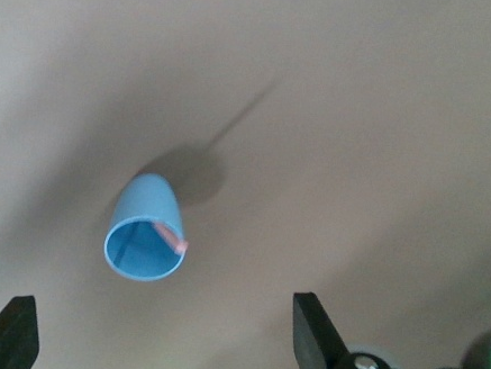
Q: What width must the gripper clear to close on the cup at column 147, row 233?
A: From the image, the width of the cup at column 147, row 233 is estimated at 7.2 centimeters.
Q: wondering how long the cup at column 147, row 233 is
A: The object referred to as the cup at column 147, row 233 is roughly 11.0 centimeters long.
